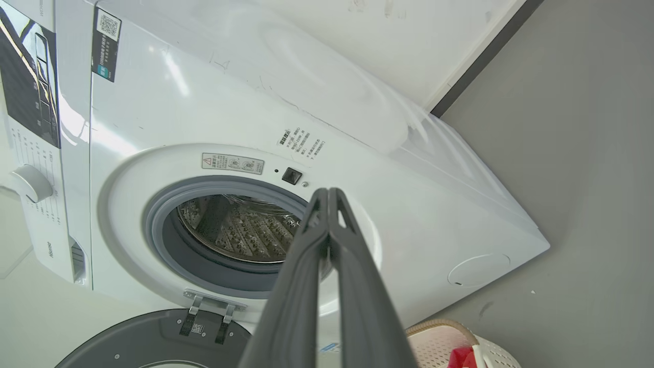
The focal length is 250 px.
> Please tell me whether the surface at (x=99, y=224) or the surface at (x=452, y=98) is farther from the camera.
surface at (x=452, y=98)
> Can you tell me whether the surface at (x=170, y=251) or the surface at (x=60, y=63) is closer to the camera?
surface at (x=60, y=63)
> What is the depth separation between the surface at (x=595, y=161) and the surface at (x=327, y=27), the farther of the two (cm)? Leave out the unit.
31.4
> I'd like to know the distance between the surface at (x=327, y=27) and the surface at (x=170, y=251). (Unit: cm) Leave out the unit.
72.6
